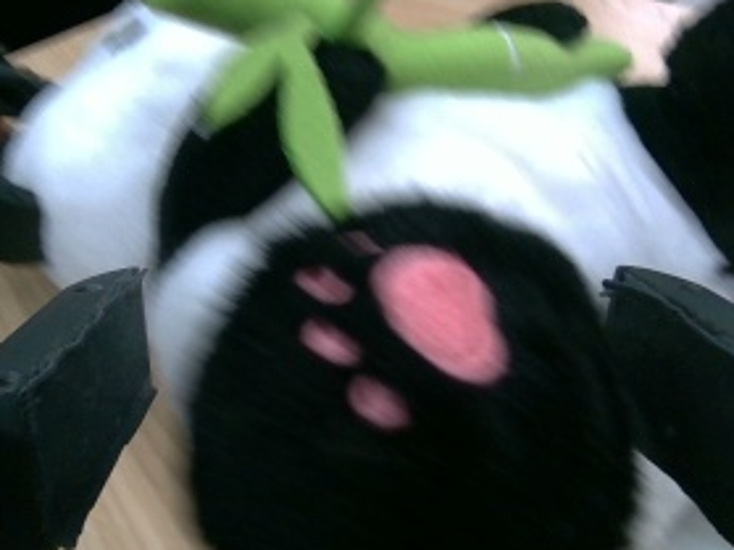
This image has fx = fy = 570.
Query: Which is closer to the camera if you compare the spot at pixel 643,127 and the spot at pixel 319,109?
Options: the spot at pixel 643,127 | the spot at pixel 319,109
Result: the spot at pixel 319,109
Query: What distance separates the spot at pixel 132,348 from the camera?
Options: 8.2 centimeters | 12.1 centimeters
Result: 8.2 centimeters
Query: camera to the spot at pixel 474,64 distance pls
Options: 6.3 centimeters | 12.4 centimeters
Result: 12.4 centimeters
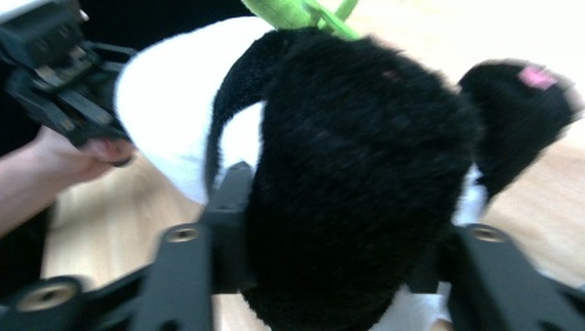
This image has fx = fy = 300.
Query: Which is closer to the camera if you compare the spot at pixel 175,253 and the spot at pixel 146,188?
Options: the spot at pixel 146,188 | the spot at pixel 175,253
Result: the spot at pixel 175,253
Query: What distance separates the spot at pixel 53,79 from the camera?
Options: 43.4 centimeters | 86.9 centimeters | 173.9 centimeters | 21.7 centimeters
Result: 21.7 centimeters
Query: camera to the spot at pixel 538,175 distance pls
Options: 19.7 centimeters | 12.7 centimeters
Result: 19.7 centimeters
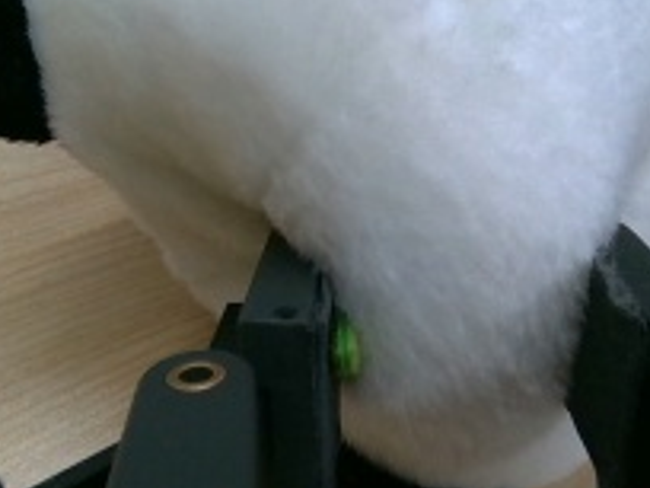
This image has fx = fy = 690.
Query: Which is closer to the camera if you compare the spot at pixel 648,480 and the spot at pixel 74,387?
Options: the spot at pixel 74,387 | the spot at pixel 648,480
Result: the spot at pixel 648,480
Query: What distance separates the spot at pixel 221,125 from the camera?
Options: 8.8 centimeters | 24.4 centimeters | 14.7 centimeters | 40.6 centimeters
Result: 8.8 centimeters
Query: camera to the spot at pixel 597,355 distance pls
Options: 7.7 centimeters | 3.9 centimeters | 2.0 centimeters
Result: 7.7 centimeters
